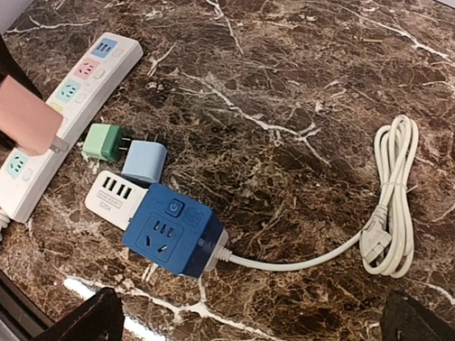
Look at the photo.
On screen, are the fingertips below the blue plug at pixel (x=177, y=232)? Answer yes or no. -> yes
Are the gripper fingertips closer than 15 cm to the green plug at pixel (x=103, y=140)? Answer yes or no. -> no
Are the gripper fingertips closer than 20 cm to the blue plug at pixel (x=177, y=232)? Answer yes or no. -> yes
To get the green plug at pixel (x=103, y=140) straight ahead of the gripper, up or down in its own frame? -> down
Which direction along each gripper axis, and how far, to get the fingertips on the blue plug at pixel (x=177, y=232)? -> 5.8 cm left, then 6.5 cm down, then 11.7 cm forward
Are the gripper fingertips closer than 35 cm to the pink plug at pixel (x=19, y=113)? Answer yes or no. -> yes
